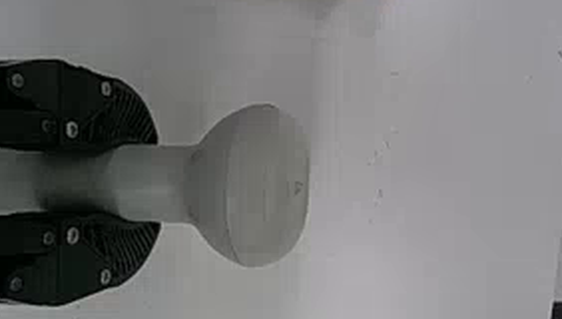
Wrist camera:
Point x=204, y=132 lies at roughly 270 mm from the camera.
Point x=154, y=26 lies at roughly 257 mm from the camera.
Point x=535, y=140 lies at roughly 382 mm from the camera.
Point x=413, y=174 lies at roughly 332 mm from the camera.
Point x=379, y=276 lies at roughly 323 mm from the camera.
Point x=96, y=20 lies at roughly 245 mm from the camera.
